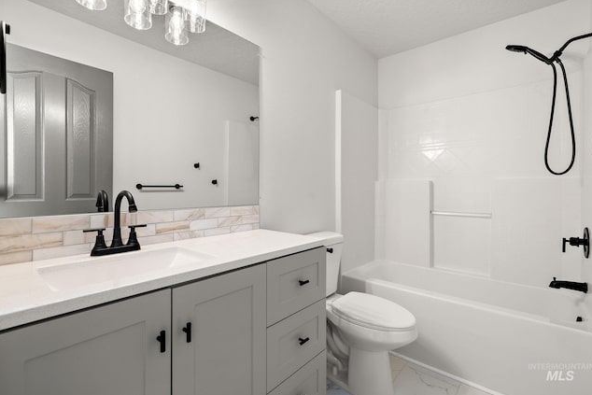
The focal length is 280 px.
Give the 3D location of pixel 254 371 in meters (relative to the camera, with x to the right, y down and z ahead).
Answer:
(-0.15, 0.62, 1.02)

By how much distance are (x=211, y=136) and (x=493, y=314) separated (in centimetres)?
190

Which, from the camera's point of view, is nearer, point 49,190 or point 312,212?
point 49,190

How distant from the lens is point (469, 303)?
5.81ft

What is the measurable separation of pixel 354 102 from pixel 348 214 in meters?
0.98

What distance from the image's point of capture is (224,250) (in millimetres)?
1126

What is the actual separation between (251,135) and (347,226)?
120 centimetres

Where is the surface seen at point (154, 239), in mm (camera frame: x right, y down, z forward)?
(-624, 185, 1259)

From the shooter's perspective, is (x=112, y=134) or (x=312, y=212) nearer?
(x=112, y=134)

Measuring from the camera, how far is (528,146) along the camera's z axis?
2.16m

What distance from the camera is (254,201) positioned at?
5.56 feet

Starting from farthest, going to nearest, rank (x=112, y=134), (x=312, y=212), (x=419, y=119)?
(x=419, y=119) > (x=312, y=212) > (x=112, y=134)

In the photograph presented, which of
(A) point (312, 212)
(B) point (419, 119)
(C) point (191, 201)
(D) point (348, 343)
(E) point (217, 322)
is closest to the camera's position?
(E) point (217, 322)

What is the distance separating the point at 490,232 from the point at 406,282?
2.68 feet

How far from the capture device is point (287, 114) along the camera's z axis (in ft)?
6.18

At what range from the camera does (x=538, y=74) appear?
211cm

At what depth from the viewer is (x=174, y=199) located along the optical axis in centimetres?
134

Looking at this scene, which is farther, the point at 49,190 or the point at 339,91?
the point at 339,91

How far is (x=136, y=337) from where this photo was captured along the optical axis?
729 mm

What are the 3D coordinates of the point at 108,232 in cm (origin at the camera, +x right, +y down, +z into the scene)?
(-73, 14, 112)

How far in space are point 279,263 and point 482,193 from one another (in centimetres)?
204

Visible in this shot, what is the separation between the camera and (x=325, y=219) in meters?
2.23

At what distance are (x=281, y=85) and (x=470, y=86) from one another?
169 centimetres
